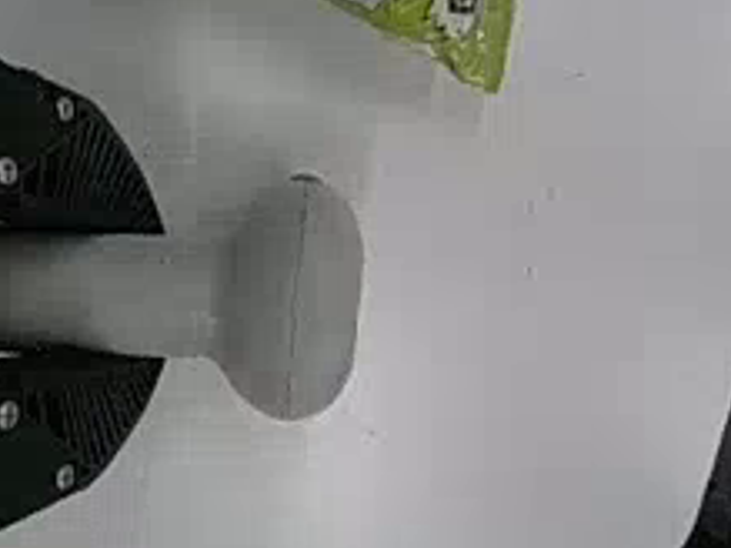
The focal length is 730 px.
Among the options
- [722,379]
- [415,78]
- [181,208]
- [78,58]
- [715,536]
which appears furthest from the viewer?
[715,536]

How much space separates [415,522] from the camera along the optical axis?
326 millimetres

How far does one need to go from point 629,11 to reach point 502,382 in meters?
0.177

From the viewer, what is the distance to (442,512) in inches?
13.15

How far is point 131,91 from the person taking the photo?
21.8cm

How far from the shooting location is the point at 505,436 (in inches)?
13.62

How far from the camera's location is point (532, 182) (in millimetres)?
315

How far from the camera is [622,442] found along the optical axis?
0.401 meters

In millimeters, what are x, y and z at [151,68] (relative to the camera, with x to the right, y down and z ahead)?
(-64, -62, 220)

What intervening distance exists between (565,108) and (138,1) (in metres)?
0.185

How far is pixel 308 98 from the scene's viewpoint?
0.249 meters

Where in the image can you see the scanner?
(292,299)

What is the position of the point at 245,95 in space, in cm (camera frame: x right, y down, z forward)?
(-3.9, -5.8, 23.7)

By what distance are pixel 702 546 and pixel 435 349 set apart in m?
2.033

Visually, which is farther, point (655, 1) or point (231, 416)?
point (655, 1)

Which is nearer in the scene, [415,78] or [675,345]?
[415,78]

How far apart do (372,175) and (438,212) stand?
0.036 meters

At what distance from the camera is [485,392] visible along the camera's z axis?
331 millimetres
